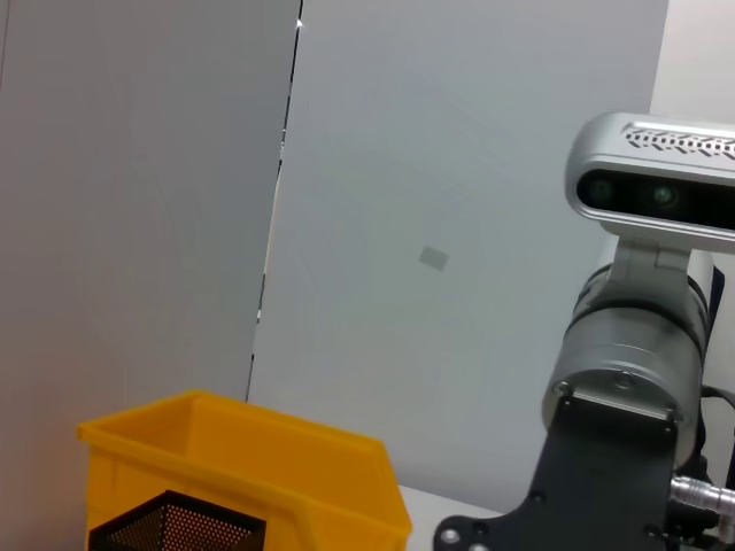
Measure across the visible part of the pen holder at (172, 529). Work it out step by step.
True size ≈ 8.5 cm
Edge pixels: (110, 520), (263, 520)
Size in the image = 263 - 110 = 153 px
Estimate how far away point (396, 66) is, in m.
0.786
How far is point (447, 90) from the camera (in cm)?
77.7
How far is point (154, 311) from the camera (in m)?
0.640
